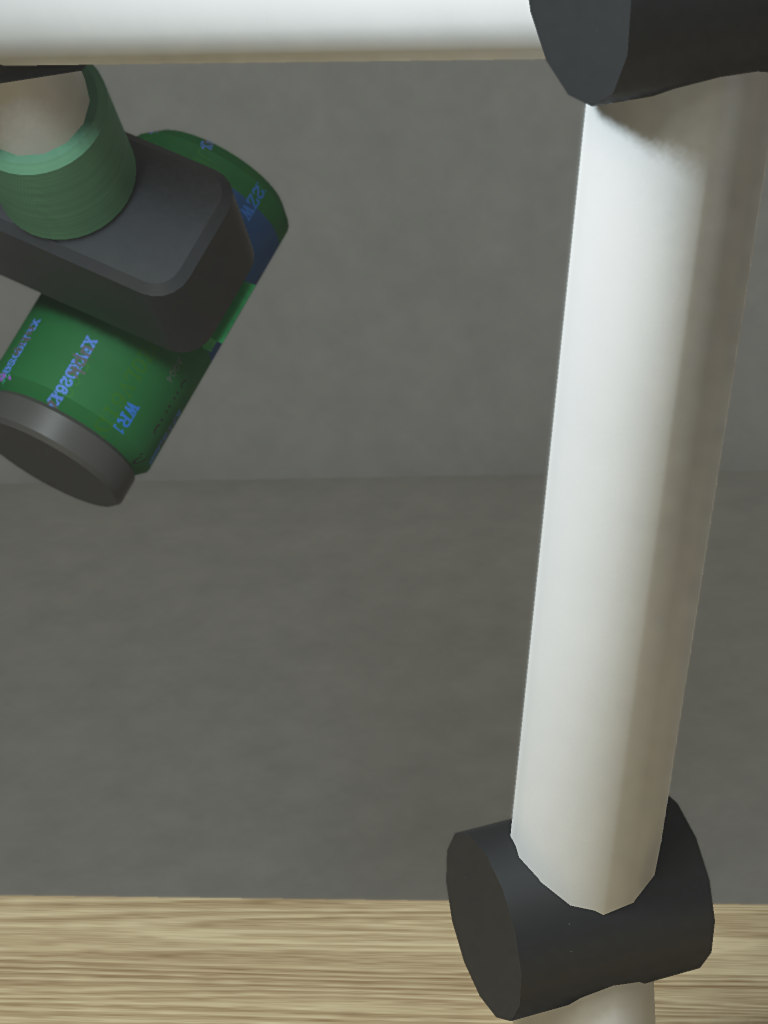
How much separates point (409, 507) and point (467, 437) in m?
0.141

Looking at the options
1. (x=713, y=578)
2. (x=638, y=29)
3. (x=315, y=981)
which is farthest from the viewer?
(x=713, y=578)

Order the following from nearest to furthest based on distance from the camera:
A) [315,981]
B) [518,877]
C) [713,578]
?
[518,877]
[315,981]
[713,578]

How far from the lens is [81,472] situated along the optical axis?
111.7 centimetres

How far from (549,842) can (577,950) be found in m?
0.034

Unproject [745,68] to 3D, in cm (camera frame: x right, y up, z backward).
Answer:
(7.7, 9.4, -57.4)

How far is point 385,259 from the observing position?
3558 mm

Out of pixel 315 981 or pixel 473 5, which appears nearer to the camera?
pixel 473 5

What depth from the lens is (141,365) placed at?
43.86 inches

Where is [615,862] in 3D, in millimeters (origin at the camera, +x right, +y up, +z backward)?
(63, -95, -733)

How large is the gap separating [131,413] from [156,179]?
0.118m

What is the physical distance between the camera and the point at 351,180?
3522mm

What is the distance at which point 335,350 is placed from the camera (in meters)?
3.617

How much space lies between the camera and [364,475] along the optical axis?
3683 millimetres

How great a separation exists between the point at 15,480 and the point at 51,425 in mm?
2684

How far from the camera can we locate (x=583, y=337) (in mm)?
632

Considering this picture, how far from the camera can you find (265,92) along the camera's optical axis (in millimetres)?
3492

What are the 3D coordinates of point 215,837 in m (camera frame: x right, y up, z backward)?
(-0.174, -0.336, -2.786)

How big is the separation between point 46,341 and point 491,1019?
1.168 ft

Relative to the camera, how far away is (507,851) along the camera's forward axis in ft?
2.457

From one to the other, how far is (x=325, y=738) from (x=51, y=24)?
218.2cm

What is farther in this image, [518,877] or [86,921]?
[86,921]
